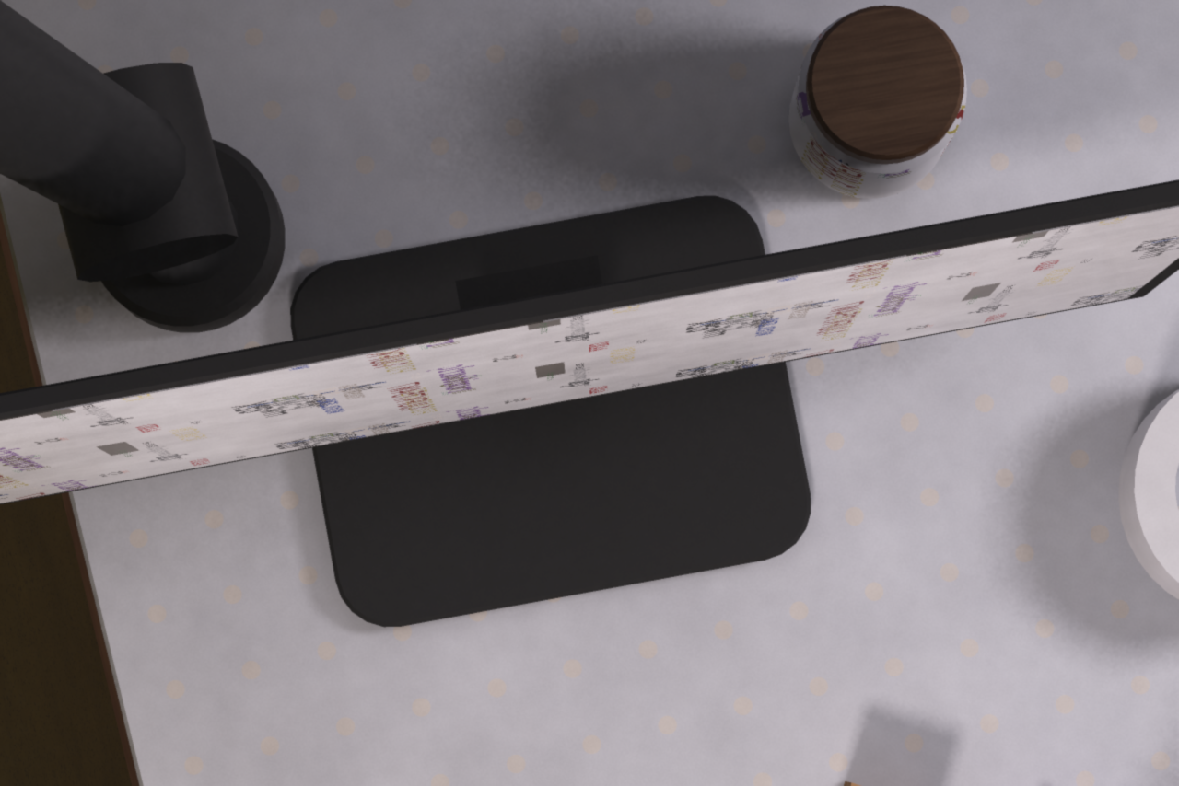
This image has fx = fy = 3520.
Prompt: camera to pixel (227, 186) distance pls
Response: 159 cm.

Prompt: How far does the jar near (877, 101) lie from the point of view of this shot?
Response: 153 cm.

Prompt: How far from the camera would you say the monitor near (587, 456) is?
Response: 160 cm.

